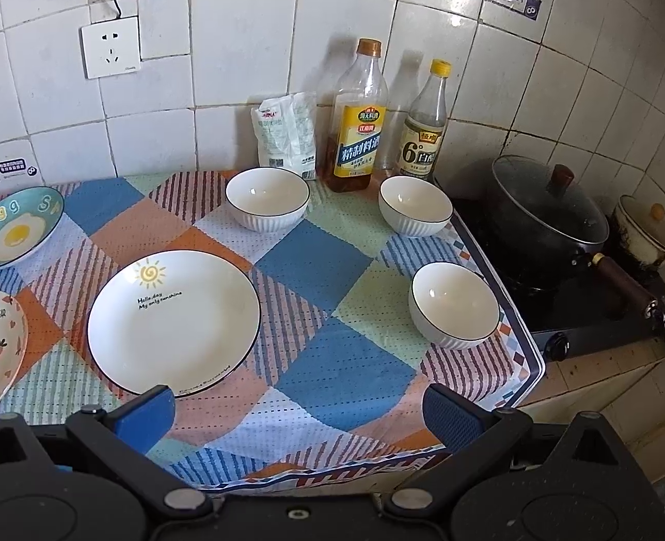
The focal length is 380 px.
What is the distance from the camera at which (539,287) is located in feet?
2.06

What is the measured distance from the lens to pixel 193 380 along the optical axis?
364 mm

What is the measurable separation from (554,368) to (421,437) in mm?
342

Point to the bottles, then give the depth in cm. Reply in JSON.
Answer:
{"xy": [422, 139], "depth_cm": 58.7}

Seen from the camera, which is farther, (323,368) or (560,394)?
(560,394)

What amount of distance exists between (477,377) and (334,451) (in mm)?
199

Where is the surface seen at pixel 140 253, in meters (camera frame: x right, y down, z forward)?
(-0.261, -0.026, 0.477)

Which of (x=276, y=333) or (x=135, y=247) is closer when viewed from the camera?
(x=276, y=333)

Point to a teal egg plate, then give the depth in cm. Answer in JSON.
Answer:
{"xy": [14, 233], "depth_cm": 46.5}

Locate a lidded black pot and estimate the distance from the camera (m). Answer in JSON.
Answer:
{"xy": [549, 216], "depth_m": 0.538}

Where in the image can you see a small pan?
[647,234]

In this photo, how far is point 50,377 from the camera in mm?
332

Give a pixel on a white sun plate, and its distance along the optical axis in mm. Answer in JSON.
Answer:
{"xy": [173, 321], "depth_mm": 411}

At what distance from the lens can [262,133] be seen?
55.8 cm

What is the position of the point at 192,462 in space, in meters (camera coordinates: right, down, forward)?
(-0.162, 0.224, 0.385)

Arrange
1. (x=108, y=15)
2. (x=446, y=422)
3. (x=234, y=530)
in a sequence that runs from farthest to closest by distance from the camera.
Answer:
1. (x=108, y=15)
2. (x=446, y=422)
3. (x=234, y=530)

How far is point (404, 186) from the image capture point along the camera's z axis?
59.8cm

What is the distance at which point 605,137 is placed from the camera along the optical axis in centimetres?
74.0

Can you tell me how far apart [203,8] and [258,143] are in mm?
239

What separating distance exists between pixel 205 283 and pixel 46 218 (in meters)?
0.33

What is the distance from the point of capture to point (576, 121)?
695 mm

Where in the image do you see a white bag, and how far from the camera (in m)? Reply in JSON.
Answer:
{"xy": [286, 132], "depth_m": 0.566}

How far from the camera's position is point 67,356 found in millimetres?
353
